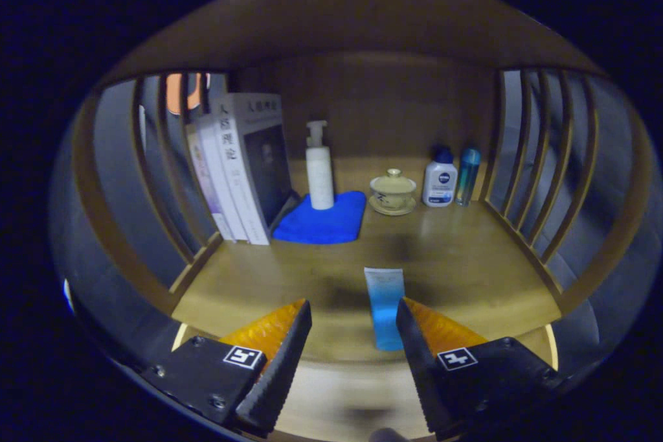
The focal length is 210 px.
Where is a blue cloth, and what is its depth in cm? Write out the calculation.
Location: (309, 226)
Endpoints: (280, 222), (363, 216)
Size in the image = √((363 - 280)² + (222 - 216)²) = 83 px
Physical size ≈ 13.6 cm
Distance from the camera = focal length × physical size / size in the image = 210 × 13.6 / 83 = 34.4 cm
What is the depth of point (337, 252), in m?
0.286
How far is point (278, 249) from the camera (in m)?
0.294
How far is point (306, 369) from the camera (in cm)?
13.6
